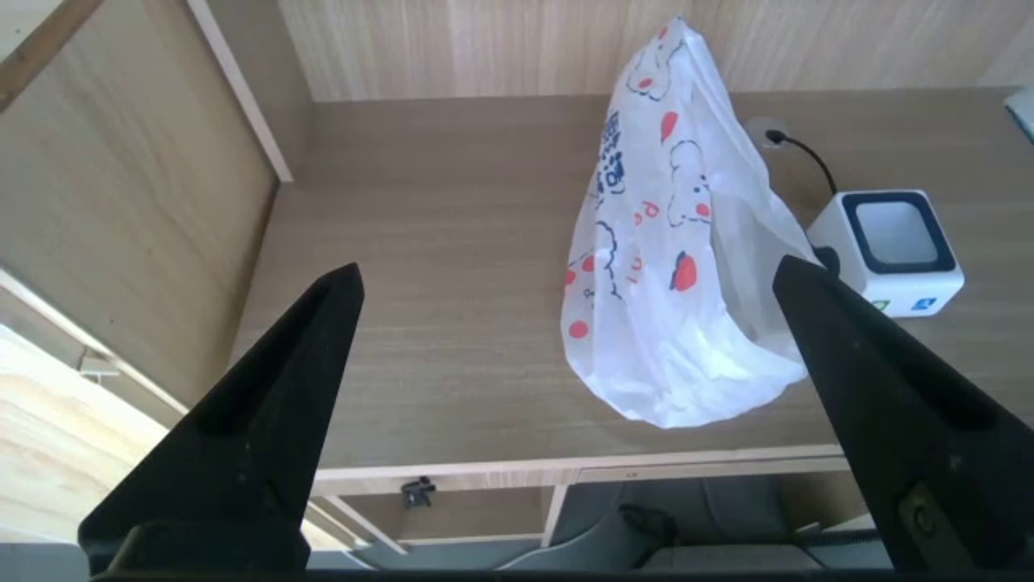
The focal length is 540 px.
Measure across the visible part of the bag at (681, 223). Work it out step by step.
Actual size ≈ 21.4 cm
Edges: (578, 215), (804, 234)
Size in pixels = √((804 − 578)² + (234 − 215)²) = 227 px
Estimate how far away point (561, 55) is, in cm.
64.7
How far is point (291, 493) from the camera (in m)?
0.092
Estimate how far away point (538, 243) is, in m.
0.563
